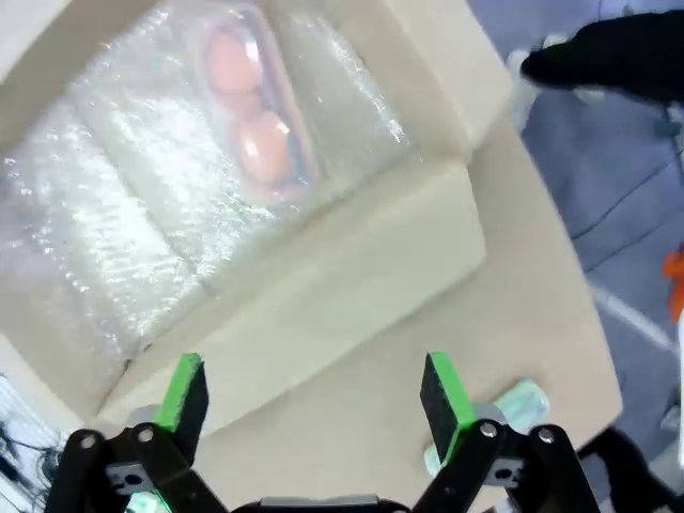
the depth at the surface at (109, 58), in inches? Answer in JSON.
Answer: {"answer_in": 10.1}
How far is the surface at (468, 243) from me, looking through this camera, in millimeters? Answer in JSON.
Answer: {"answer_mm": 280}
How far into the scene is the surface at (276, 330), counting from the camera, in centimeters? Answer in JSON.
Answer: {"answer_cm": 25.6}
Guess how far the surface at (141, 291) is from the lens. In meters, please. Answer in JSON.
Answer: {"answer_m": 0.326}
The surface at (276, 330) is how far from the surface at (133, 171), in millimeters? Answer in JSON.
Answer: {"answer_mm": 189}
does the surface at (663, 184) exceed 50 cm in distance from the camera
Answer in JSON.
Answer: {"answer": true}
